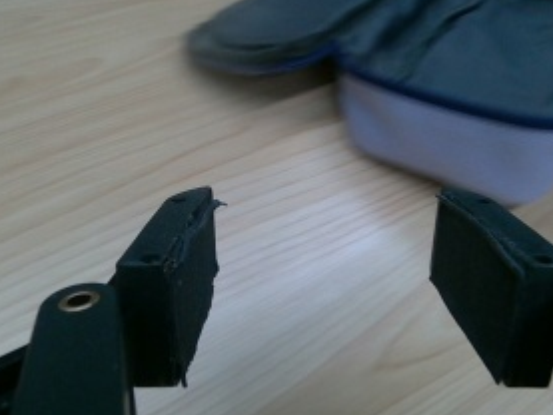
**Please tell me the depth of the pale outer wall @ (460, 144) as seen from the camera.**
7.2 inches.

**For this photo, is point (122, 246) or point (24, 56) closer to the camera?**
Point (122, 246).

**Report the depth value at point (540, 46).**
9.8 inches.

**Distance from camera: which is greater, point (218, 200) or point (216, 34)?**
Point (216, 34).

